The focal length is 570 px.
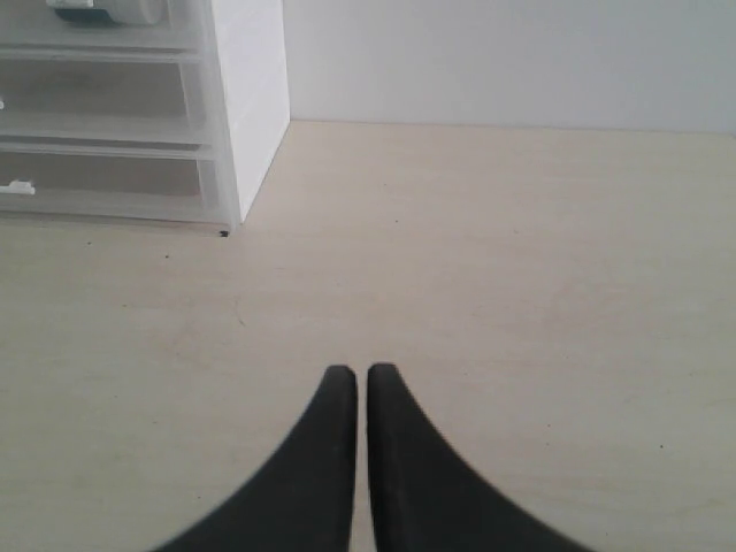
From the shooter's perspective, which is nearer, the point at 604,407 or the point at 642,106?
the point at 604,407

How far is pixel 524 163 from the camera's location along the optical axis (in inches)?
23.06

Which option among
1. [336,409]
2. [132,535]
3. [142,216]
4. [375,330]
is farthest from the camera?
[142,216]

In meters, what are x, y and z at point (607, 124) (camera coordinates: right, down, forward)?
(0.273, -0.145, 0.647)

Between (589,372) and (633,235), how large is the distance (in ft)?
0.581

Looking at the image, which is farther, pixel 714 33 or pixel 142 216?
pixel 714 33

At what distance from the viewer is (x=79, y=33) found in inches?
15.79

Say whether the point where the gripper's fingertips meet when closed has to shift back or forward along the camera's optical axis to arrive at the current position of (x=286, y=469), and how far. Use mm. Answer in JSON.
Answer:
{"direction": "back", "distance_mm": 43}

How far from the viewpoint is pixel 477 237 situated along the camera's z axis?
0.475 meters

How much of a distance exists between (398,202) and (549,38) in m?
0.252

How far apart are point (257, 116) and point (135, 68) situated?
0.127m

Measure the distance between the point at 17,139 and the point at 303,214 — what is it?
0.227m

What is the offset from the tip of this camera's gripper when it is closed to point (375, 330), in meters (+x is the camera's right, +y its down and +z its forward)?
(0.007, 0.021, 0.262)

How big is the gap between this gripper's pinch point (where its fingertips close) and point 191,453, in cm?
22.0

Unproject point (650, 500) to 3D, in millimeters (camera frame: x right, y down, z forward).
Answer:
(141, 124, 285)

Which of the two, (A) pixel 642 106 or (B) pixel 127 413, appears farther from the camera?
(A) pixel 642 106

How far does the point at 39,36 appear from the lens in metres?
0.403

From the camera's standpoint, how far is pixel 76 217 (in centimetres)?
48.5

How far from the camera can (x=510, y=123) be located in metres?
0.655

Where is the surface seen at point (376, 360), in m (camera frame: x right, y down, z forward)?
(0.007, 0.069, 0.361)

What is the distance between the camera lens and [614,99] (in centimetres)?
62.9

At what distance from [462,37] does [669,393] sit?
16.37 inches

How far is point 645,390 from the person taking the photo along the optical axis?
1.126 ft

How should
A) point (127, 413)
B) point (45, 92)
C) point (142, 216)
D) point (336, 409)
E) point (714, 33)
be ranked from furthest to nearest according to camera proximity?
point (714, 33) > point (142, 216) > point (45, 92) > point (127, 413) > point (336, 409)

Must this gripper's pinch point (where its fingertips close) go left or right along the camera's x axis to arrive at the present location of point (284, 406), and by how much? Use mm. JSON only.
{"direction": "left", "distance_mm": 47}

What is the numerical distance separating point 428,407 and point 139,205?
11.67 inches

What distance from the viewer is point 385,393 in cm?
10.1
